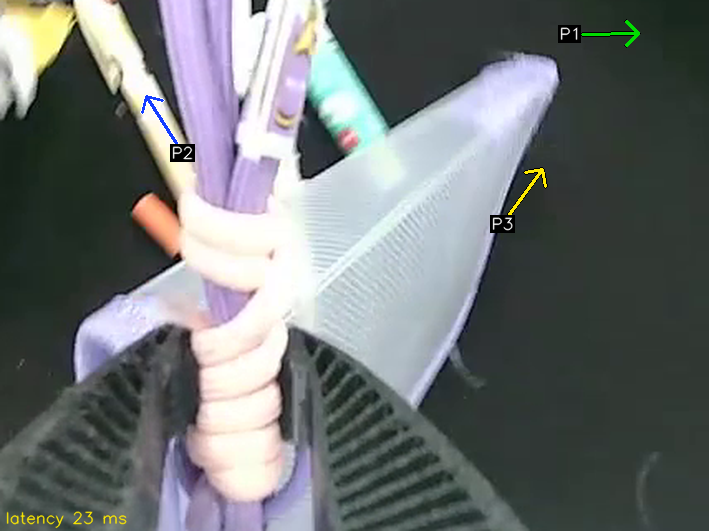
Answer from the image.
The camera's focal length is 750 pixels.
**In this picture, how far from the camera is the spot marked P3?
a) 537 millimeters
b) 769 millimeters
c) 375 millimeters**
c

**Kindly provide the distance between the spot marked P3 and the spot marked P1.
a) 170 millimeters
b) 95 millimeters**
b

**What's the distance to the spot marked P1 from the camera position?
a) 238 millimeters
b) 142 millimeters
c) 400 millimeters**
c

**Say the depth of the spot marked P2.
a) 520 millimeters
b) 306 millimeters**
b

